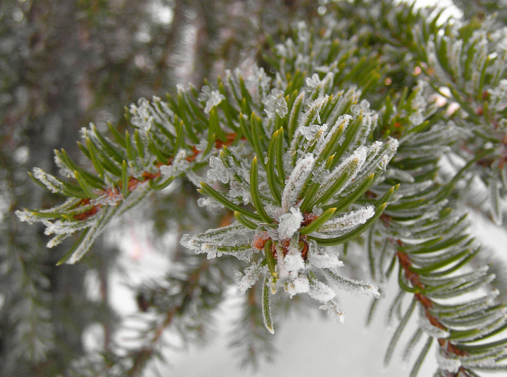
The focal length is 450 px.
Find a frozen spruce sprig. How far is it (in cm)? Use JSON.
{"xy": [295, 200], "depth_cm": 9.3}
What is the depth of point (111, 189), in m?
0.112
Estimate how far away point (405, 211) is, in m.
0.121
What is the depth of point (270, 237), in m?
0.095
